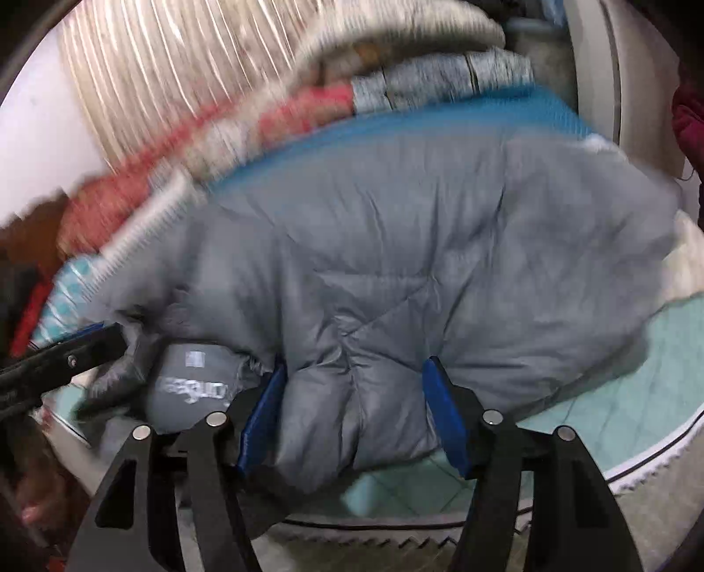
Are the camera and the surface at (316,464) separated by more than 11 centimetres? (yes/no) no
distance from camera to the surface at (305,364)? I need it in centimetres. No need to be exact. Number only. 10
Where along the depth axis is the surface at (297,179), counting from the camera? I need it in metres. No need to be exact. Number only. 0.14
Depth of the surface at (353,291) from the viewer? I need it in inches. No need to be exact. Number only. 4
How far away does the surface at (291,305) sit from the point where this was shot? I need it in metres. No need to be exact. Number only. 0.11
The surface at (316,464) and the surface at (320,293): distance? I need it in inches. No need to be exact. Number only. 3
